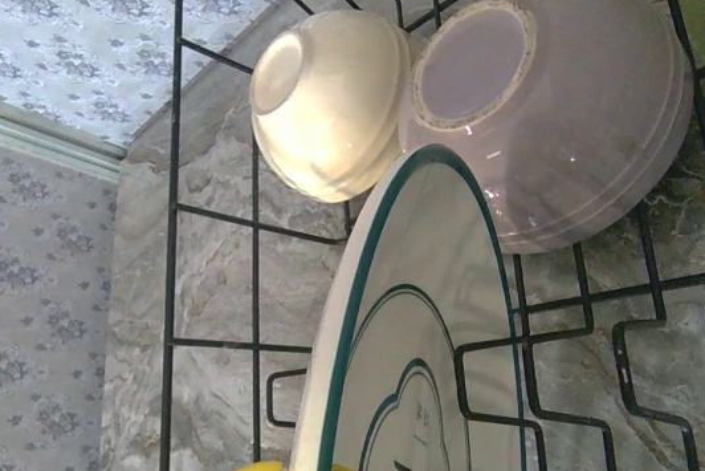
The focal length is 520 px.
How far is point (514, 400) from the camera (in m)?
0.215
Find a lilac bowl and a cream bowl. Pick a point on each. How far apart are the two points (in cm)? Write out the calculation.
Lilac bowl: at (550, 106), depth ~ 17.6 cm
Cream bowl: at (331, 100), depth ~ 27.4 cm
Gap across the image ~ 7.8 cm
Depth gap = 27.4 - 17.6 = 9.8 cm
Distance = sqrt(gap across the image**2 + depth gap**2) = sqrt(7.8**2 + 9.8**2) = 12.5 cm
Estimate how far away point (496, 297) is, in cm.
19.8
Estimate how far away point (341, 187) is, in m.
0.305
